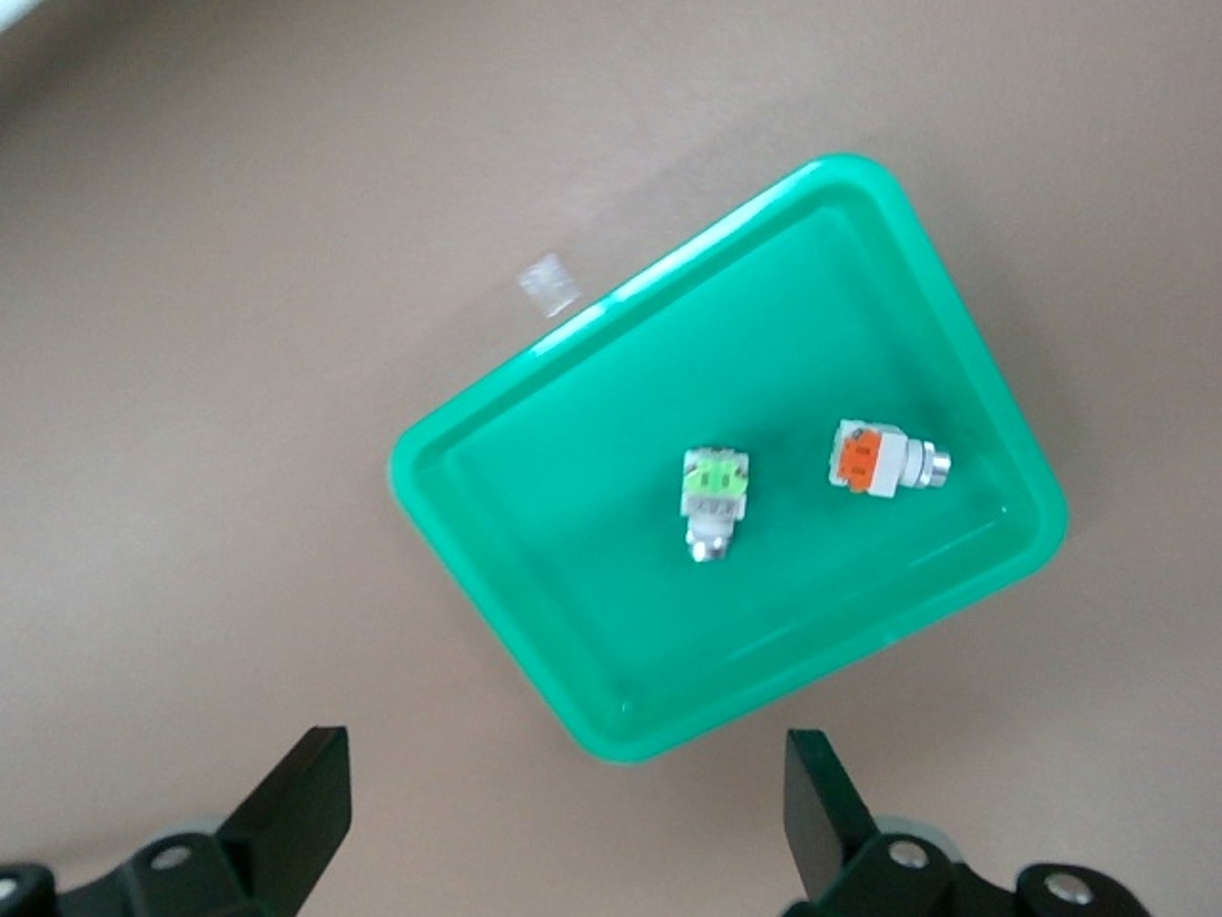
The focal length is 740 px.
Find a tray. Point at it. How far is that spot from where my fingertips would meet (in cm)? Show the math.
Where the fingertips would meet: pixel (570, 746), depth ~ 16.4 cm
Tray: pixel (478, 572), depth ~ 45.8 cm
Ahead = object depth - fingertip depth = 45.8 - 16.4 = 29.4 cm
Right of the fingertips ~ -7.6 cm
Down from the fingertips ~ 0.3 cm
Distance = sqrt(ahead**2 + right**2 + down**2) = sqrt(29.4**2 + (-7.6)**2 + 0.3**2) = 30.4 cm
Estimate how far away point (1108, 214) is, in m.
0.39
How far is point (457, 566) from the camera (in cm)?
45.6
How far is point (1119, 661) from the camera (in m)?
0.46
